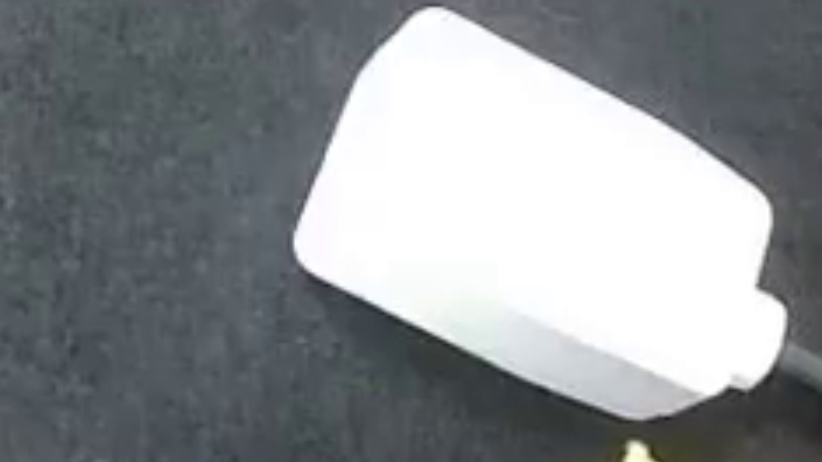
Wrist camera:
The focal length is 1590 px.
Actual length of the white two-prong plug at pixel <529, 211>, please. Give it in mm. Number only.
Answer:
56
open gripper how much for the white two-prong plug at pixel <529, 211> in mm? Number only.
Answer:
33
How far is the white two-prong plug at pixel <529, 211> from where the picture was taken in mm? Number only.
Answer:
174
